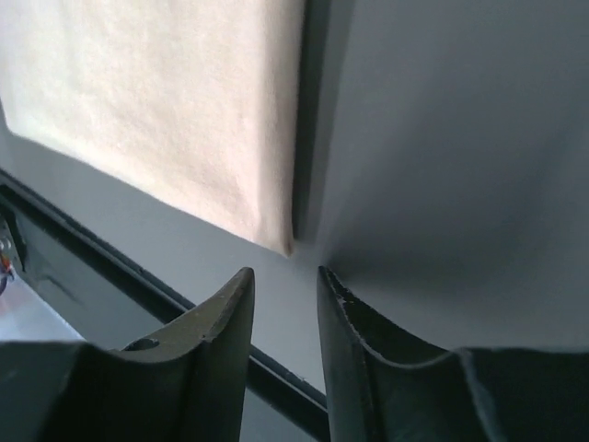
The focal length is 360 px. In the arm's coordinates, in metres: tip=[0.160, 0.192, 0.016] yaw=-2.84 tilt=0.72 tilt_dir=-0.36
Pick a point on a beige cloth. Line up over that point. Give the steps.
Beige cloth: at (170, 94)
Where the gripper would land: (297, 263)
Offset right in the picture ≈ -0.052 m
Offset up in the picture ≈ 0.066 m
Picture right, in the arm's axes = (cos(yaw), sin(yaw)) = (cos(-2.84), sin(-2.84)) = (-0.955, -0.297)
Picture up, in the arm's axes = (-sin(yaw), cos(yaw)) = (0.297, -0.955)
Move = offset right · picture right + offset up · picture up = -0.052 · (-0.955, -0.297) + 0.066 · (0.297, -0.955) = (0.069, -0.048) m
New position = tip + move = (0.160, 0.192) + (0.069, -0.048) = (0.229, 0.144) m
Distance to move = √(0.069² + (-0.048)²) = 0.084 m
Lined up already (within 0.02 m)? 0.084 ≥ 0.02, so no
